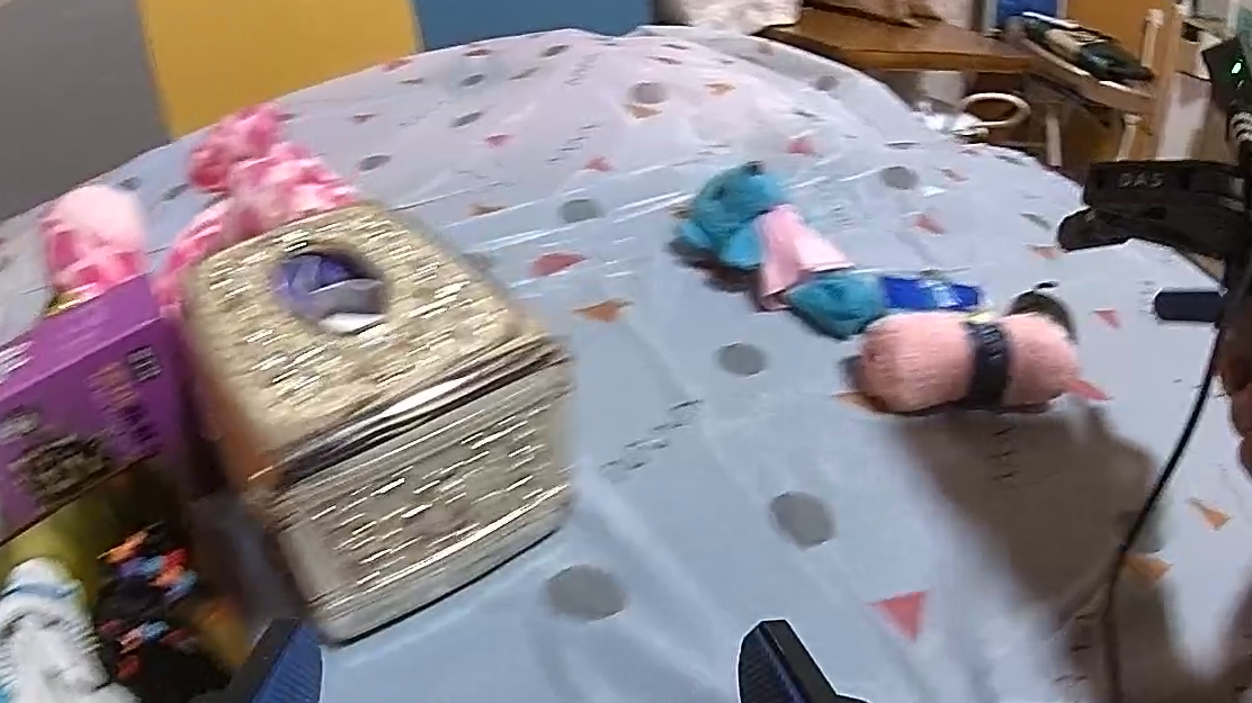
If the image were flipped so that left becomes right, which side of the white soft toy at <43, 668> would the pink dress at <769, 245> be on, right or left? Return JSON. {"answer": "left"}
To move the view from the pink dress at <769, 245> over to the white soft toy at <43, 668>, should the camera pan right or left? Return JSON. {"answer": "left"}
